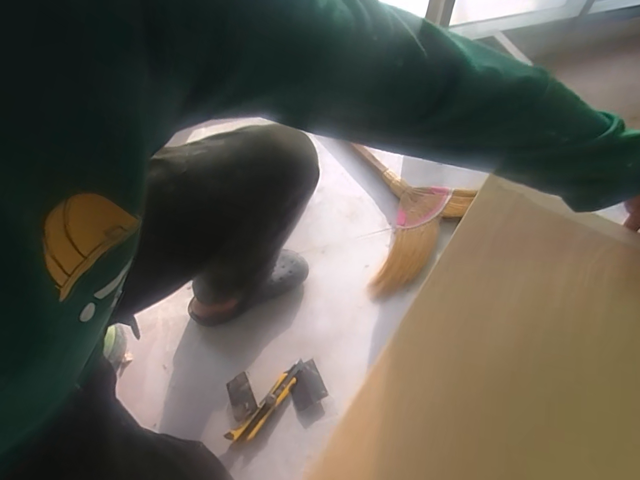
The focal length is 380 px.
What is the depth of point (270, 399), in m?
0.695
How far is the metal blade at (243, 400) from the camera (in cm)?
70.7
